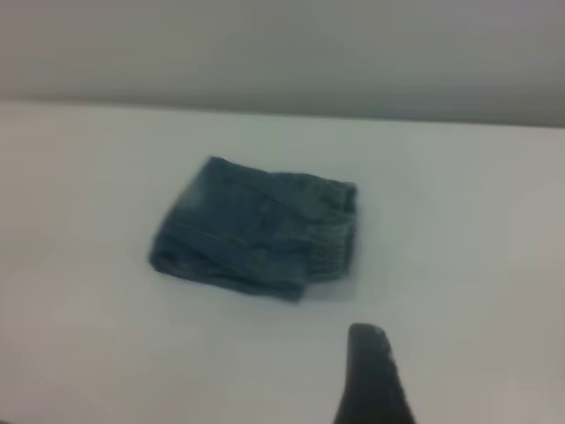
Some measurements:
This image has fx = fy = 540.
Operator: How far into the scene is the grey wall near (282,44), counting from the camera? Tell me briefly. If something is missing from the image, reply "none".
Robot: 853 mm, roughly.
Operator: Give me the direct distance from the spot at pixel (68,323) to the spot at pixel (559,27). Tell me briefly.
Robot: About 762 mm.
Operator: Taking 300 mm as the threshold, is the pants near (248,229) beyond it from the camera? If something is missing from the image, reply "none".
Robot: yep
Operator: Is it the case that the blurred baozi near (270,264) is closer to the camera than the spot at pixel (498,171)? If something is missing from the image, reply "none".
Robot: none
